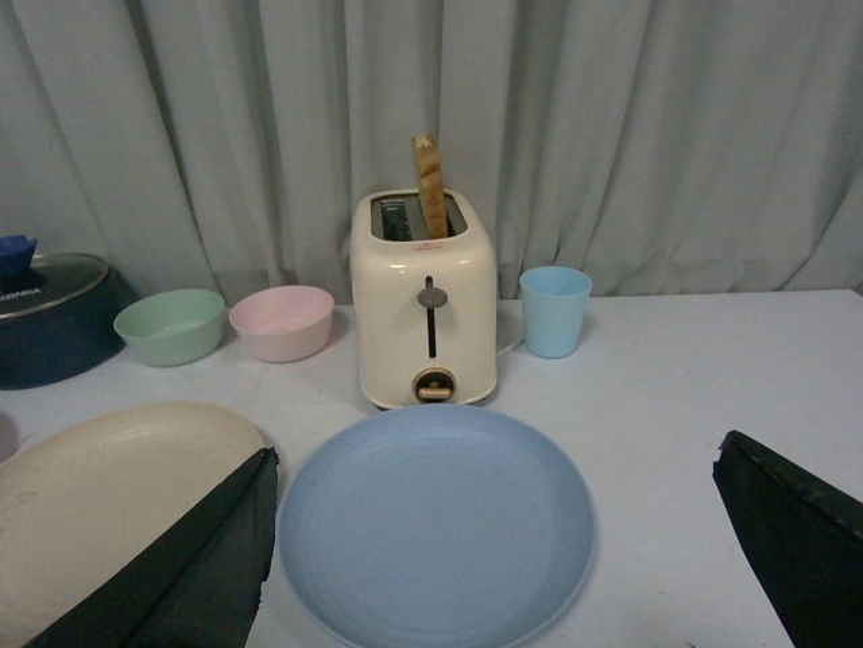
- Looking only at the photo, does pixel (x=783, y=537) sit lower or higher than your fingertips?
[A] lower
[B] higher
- A
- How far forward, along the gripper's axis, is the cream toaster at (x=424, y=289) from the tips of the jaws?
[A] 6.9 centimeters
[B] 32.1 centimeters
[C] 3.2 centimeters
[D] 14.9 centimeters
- B
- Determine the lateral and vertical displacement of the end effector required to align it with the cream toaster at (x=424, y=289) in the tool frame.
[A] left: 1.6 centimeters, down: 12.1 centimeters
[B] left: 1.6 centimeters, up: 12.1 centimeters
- A
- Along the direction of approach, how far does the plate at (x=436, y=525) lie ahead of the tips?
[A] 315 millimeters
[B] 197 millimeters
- B
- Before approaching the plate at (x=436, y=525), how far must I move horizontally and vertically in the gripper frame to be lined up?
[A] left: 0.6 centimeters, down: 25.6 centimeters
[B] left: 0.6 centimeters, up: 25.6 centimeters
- A
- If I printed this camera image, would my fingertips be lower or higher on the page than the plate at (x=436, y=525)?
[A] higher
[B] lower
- A
